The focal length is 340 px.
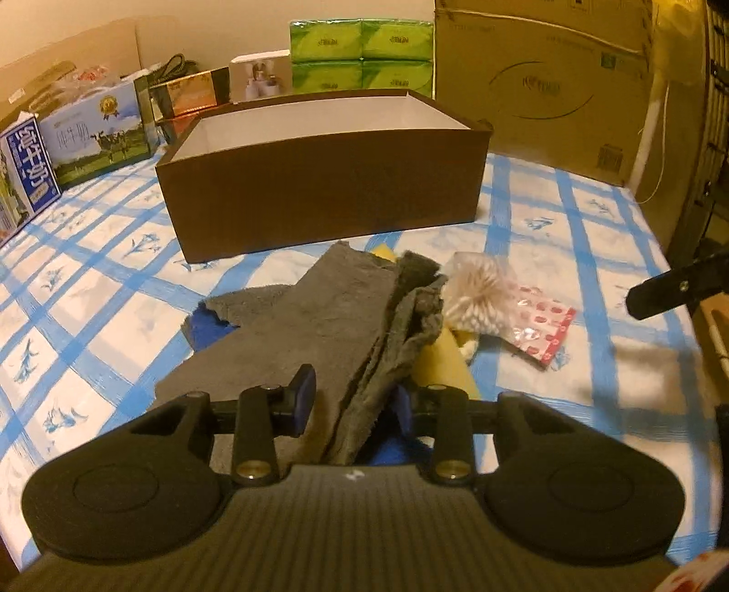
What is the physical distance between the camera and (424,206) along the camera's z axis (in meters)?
0.360

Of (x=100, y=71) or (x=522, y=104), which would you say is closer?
(x=522, y=104)

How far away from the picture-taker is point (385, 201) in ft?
1.135

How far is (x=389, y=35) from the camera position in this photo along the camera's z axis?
488 millimetres

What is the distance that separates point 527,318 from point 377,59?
20.77 inches

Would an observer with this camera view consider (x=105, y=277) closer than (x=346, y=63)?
Yes

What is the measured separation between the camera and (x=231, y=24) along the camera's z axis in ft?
3.302

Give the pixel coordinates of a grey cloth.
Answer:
(320, 313)

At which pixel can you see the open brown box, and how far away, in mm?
(328, 191), 323 mm

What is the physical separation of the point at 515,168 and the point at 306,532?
0.602 meters

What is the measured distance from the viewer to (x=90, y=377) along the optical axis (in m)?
0.230

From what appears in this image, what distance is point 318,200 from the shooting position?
328mm

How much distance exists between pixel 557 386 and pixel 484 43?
54.5cm

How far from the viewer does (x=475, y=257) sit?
0.884 feet

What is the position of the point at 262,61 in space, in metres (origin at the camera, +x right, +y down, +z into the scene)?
(-0.179, -0.442, 0.537)

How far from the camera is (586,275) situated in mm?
317

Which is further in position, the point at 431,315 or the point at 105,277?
the point at 105,277

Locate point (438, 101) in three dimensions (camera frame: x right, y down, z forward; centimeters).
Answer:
(15.8, -34.8, 55.3)

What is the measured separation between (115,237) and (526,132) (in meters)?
0.700
